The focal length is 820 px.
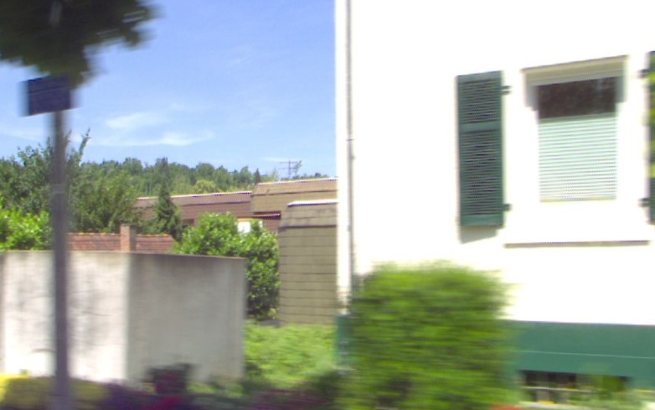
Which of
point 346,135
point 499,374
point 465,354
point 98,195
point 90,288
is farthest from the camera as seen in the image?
point 98,195

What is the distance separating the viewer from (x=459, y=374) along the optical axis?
12.5 feet

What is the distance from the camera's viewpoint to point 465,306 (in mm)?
3896

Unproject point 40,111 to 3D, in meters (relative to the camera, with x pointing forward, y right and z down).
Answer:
(4.55, -1.64, -0.52)

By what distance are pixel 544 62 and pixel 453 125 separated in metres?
1.06

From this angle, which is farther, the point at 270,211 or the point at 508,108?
the point at 270,211

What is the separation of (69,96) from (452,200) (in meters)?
5.68

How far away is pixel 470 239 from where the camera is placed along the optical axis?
905cm

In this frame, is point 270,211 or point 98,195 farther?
point 270,211

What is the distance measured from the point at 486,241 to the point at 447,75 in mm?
1763

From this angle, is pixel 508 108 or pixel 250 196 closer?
pixel 508 108

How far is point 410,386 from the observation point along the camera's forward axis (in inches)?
153

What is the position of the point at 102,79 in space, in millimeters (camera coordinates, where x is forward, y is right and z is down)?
(3287, -917, -492)

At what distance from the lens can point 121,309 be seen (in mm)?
7969

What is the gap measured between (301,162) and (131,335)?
5133 cm

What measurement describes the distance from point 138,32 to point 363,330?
1.70m

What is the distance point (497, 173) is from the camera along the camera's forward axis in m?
8.89

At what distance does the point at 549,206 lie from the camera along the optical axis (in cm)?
898

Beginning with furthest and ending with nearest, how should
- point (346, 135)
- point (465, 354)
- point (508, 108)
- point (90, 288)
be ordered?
1. point (346, 135)
2. point (508, 108)
3. point (90, 288)
4. point (465, 354)

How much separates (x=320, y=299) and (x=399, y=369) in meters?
19.8

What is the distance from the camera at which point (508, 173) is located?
8.89 metres

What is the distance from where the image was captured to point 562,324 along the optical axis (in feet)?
28.1

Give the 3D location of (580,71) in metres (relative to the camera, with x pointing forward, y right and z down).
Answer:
(8.85, 2.50, -1.27)
